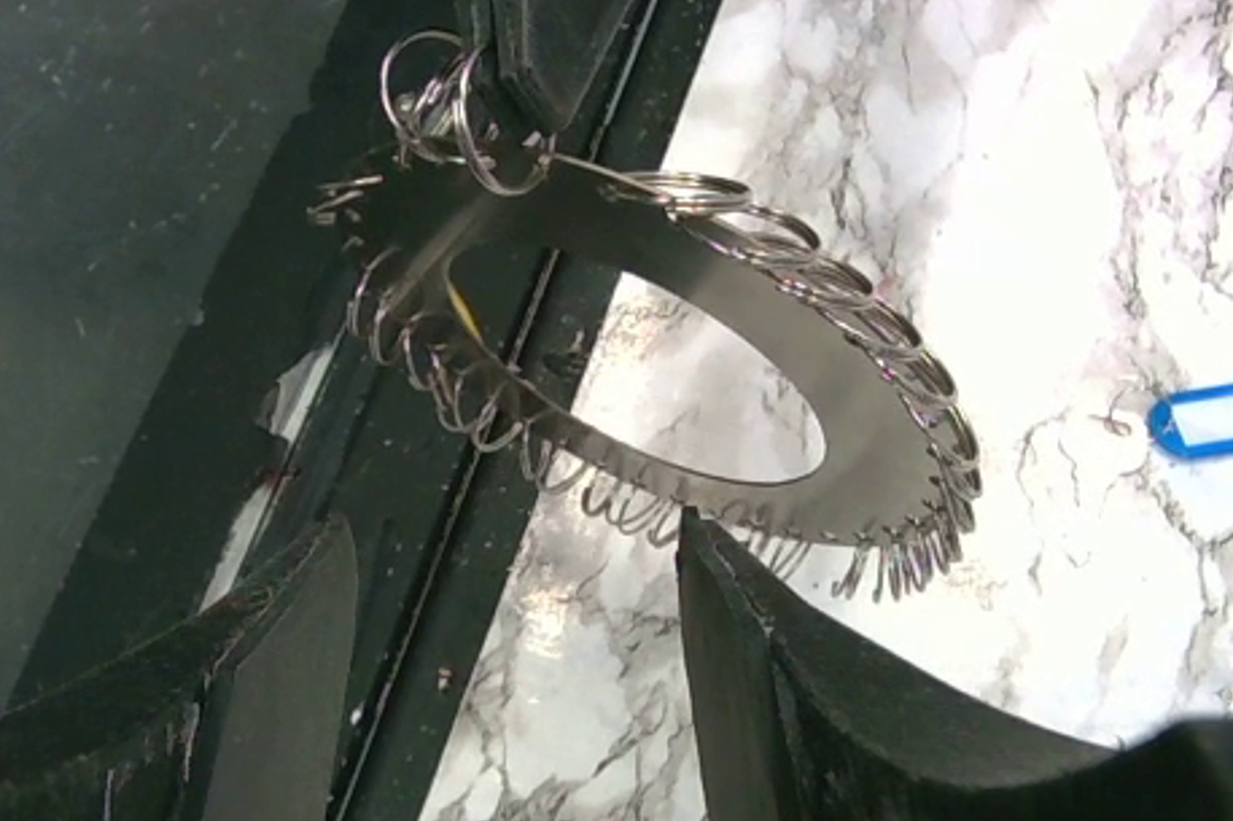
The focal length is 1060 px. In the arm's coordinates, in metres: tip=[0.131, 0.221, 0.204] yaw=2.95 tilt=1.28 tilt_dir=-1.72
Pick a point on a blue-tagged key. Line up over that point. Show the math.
Blue-tagged key: pixel (1228, 415)
Spot straight below the gripper: (626, 719)
Gap right in the image: about 0.193 m
Gap up in the image: about 0.084 m
Image right, in the arm's axes = (cos(yaw), sin(yaw)) = (cos(2.95), sin(2.95)) = (-0.982, 0.190)
Image up, in the arm's axes = (-sin(yaw), cos(yaw)) = (-0.190, -0.982)
Move = gap right * image right + gap up * image up = 0.193 * (-0.982, 0.190) + 0.084 * (-0.190, -0.982) = (-0.205, -0.046) m
Goal = tip + move = (0.131, 0.221) + (-0.205, -0.046) = (-0.074, 0.175) m
Distance to move = sqrt((-0.205)^2 + (-0.046)^2) = 0.210 m
Already lined up (within 0.02 m)? 0.210 >= 0.02, so no
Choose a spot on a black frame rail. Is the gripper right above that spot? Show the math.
Black frame rail: pixel (469, 644)
Spot straight below the gripper: (626, 719)
Gap right in the image: about -0.050 m
Gap up in the image: about 0.025 m
Image right, in the arm's axes = (cos(yaw), sin(yaw)) = (cos(2.95), sin(2.95)) = (-0.982, 0.190)
Image up, in the arm's axes = (-sin(yaw), cos(yaw)) = (-0.190, -0.982)
Move = gap right * image right + gap up * image up = -0.050 * (-0.982, 0.190) + 0.025 * (-0.190, -0.982) = (0.044, -0.034) m
Goal = tip + move = (0.131, 0.221) + (0.044, -0.034) = (0.175, 0.187) m
Distance to move = sqrt(0.044^2 + (-0.034)^2) = 0.056 m
Lined up (within 0.02 m)? 0.056 >= 0.02, so no
